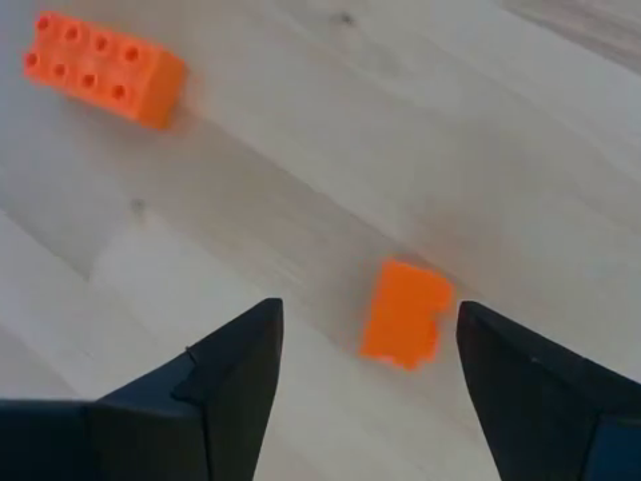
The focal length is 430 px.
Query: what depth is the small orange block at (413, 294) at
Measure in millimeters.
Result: 153 mm
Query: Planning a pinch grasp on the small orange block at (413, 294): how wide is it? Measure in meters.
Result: 0.023 m
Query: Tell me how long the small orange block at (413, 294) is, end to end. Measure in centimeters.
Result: 3.5 cm
